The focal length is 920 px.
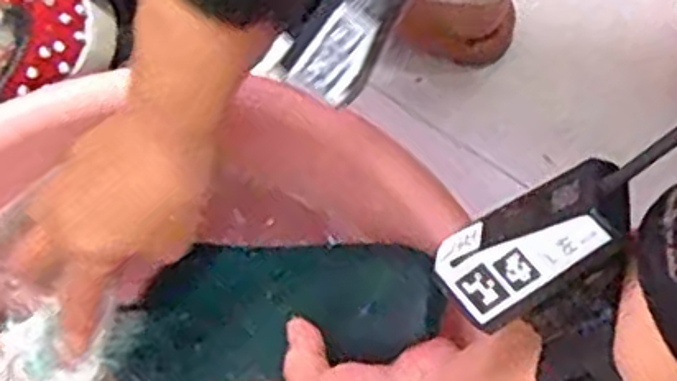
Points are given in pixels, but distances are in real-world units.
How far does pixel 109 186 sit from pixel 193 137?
4.9 centimetres

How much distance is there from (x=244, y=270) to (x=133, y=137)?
11.4 centimetres

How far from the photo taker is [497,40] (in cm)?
64.5

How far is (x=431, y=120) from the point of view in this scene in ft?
2.172

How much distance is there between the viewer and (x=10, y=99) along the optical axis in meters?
0.499

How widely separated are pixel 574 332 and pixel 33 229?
280mm

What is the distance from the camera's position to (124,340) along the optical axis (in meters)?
0.494

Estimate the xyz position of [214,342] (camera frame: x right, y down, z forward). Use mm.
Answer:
(-64, 78, 483)

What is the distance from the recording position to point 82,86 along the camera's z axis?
0.482 meters

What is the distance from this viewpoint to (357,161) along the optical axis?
0.473 m

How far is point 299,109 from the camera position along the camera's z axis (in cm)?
47.8

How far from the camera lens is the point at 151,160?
0.405 metres

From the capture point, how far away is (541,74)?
2.212 feet

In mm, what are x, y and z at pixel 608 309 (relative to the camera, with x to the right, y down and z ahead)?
(89, 39, 304)

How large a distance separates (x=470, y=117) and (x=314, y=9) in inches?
12.64

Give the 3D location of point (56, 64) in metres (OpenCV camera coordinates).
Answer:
(-0.150, -0.067, 0.491)
